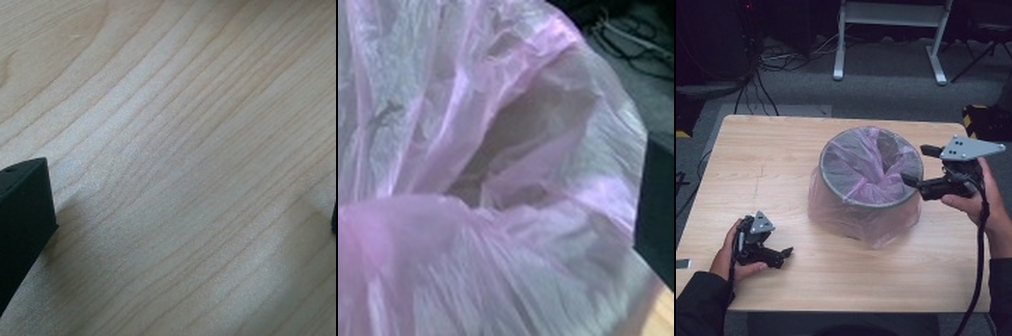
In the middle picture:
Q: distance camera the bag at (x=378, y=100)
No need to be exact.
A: The bag at (x=378, y=100) sits about 198 mm away.
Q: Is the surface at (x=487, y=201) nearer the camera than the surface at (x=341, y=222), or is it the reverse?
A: The surface at (x=341, y=222).
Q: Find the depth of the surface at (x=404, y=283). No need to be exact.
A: I'd estimate 128 mm.
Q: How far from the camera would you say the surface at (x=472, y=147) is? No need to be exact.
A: Estimated at 209 mm.
